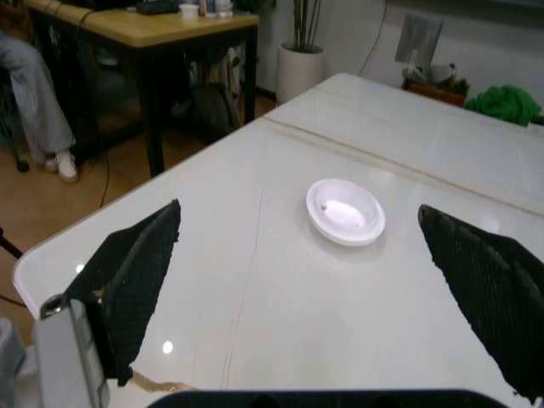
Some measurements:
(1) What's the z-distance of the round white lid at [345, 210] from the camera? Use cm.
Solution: 33.8 centimeters
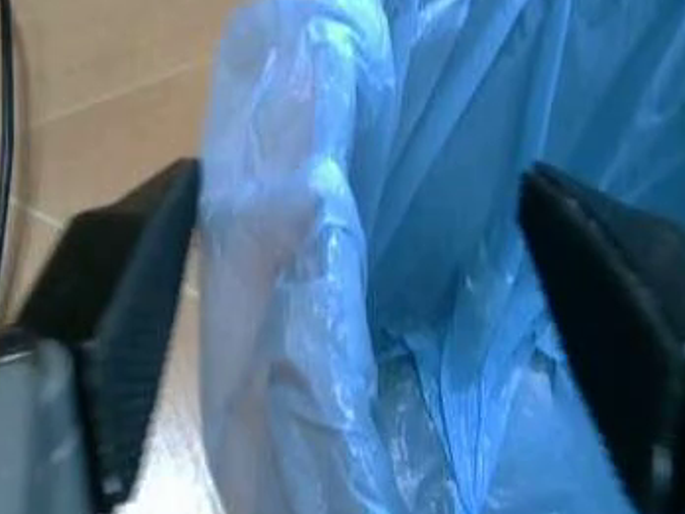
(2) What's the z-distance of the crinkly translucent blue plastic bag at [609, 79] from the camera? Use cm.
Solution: 22.7 centimeters
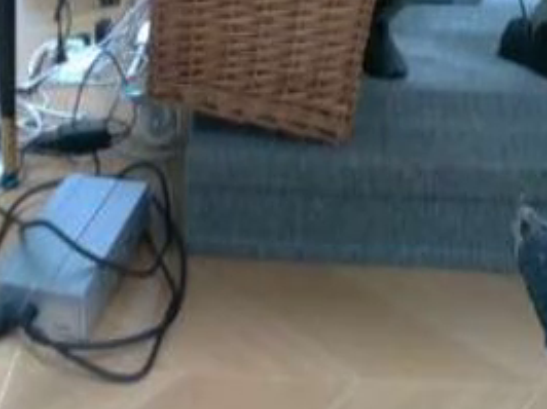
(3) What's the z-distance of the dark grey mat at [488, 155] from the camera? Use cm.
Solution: 95.2 centimeters
